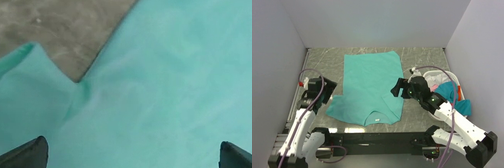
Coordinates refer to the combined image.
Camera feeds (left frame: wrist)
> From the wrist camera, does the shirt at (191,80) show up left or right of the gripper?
right
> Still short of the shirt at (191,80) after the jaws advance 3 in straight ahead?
yes
